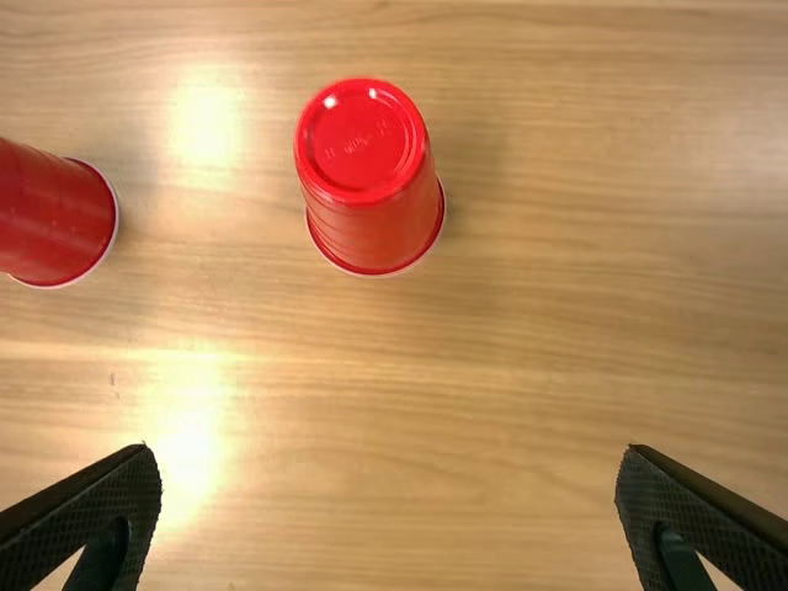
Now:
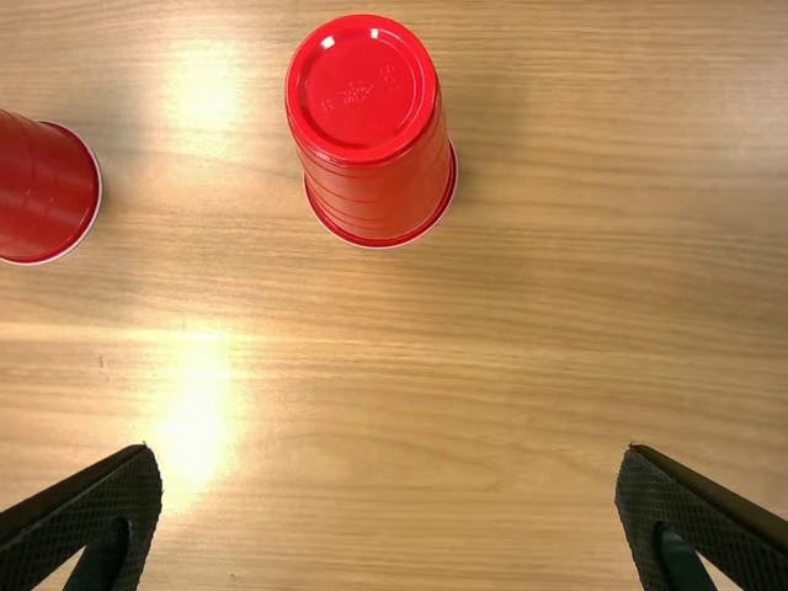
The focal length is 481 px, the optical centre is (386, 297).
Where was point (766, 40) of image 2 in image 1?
[717, 96]
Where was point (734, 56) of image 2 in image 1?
[691, 109]
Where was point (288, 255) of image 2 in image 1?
[290, 282]
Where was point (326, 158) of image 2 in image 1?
[329, 199]
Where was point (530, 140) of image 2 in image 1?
[511, 181]
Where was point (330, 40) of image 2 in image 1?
[334, 99]
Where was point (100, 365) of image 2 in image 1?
[111, 383]
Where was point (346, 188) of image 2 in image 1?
[345, 225]
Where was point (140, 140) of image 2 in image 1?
[156, 176]
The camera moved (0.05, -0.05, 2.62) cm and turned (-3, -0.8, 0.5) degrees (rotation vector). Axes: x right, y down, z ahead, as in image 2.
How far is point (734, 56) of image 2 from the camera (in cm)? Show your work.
Match in image 1: (691, 109)
Lens distortion: small
With the camera's turn undone = (691, 109) rotated by (3, 0.8, -0.5) degrees = (706, 75)
Shift in x = 706 - 734 = -28 px
Pixels from centre = 706 - 386 = 320 px
Depth = (focal length × move right - pixels from centre × move ahead) / shift = (481 × 0.05 - 320 × 2.62) / (-28) = (24.05 - 838.4) / (-28) = -814.35 / (-28) = 29.1 cm
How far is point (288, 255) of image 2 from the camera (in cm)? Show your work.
Match in image 1: (290, 282)
Lens distortion: small
With the camera's turn undone = (290, 282) rotated by (3, 0.8, -0.5) degrees = (296, 258)
Shift in x = 296 - 288 = 8 px, too small to triangulate
Depth ≈ 30.5 cm
